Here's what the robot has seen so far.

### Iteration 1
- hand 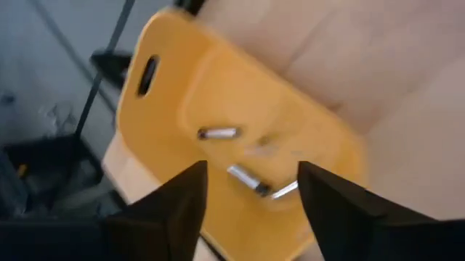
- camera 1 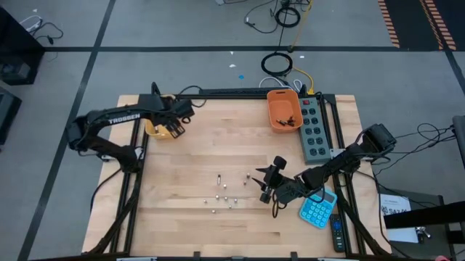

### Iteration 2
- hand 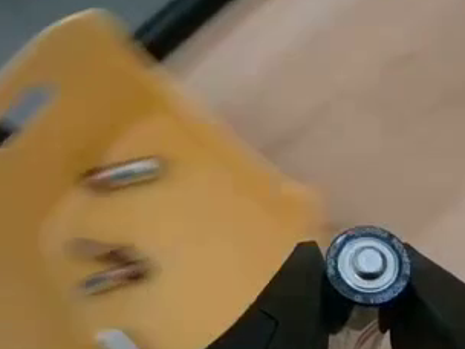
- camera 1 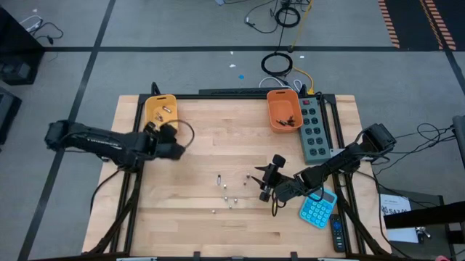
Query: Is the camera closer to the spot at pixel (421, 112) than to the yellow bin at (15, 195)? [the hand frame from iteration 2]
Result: yes
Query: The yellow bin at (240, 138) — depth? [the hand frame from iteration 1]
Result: ~255 millimeters
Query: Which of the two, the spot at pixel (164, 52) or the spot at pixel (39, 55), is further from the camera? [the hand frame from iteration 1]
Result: the spot at pixel (39, 55)
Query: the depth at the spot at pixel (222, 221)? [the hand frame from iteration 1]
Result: ~212 millimeters
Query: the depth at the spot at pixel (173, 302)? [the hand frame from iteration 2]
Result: ~257 millimeters
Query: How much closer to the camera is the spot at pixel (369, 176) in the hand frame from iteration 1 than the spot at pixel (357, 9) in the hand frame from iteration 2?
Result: 80 millimeters
